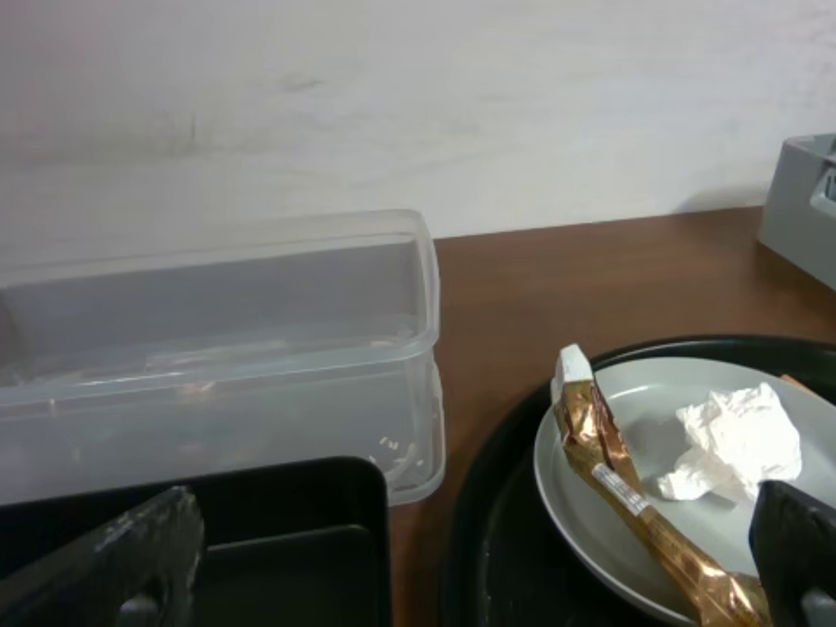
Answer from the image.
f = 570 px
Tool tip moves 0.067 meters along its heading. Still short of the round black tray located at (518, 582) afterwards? yes
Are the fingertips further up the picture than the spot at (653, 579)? yes
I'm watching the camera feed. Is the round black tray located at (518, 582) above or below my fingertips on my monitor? below
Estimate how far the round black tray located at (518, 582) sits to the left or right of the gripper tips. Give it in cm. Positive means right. 1.8
